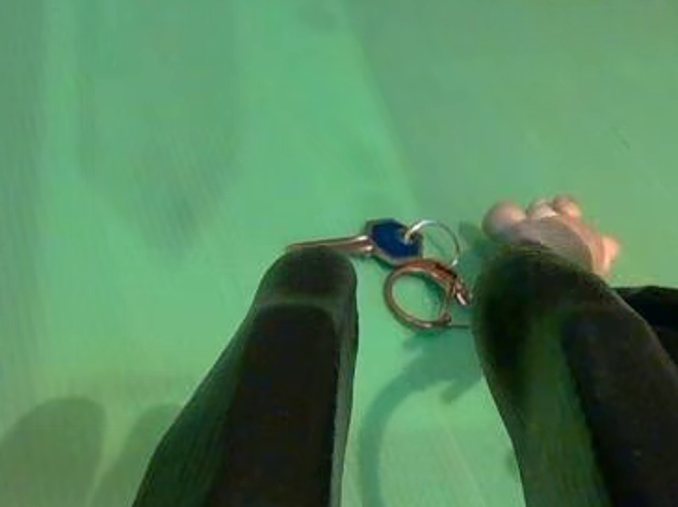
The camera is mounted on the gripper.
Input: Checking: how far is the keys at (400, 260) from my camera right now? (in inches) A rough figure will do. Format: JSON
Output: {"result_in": 9}
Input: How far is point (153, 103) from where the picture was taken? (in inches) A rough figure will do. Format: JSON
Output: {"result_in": 10}
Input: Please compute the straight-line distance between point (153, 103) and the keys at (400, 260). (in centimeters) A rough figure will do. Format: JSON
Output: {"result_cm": 10}
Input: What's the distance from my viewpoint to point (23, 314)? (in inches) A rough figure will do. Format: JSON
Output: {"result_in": 8}
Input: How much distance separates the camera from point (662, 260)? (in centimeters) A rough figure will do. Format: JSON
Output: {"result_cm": 29}
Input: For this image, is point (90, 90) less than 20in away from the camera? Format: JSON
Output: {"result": true}
